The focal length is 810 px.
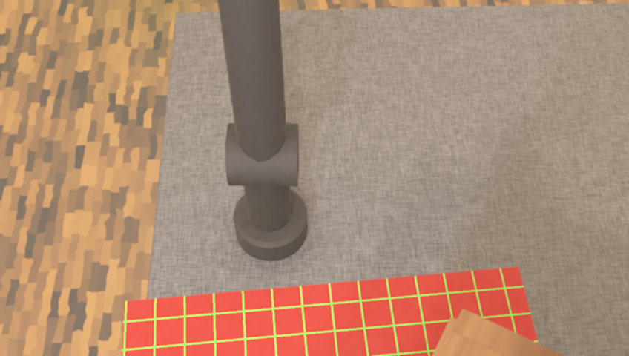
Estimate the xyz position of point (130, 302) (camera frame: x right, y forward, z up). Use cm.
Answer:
(-17.4, 76.3, -11.7)

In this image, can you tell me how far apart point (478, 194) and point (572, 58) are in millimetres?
222

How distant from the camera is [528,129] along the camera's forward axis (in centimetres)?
87.0

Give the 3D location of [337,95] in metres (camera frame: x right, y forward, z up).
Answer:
(0.026, 0.898, 0.092)

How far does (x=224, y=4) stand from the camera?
1.759ft

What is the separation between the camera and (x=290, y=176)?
67.3 cm

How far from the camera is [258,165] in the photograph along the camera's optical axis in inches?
26.27

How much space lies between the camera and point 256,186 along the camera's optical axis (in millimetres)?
699

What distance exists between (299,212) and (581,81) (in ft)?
1.21

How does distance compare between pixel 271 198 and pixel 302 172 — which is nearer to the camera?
pixel 271 198

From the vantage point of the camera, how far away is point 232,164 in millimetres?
667

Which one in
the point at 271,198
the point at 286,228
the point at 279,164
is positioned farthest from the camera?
the point at 286,228

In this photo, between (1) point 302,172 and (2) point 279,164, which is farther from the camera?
(1) point 302,172

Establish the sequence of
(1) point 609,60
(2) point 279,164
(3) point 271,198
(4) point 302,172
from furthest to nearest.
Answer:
1. (1) point 609,60
2. (4) point 302,172
3. (3) point 271,198
4. (2) point 279,164

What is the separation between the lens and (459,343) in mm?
404

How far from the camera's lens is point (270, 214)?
737 mm

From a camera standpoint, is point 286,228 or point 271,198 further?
point 286,228

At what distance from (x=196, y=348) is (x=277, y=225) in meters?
0.14

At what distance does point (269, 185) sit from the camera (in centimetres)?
68.6

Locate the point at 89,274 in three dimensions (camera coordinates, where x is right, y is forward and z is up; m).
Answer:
(-0.500, 1.793, -0.215)

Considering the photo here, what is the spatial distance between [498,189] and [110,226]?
1.23 meters

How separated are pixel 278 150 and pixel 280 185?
3.6 cm

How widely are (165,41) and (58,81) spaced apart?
29.8 centimetres
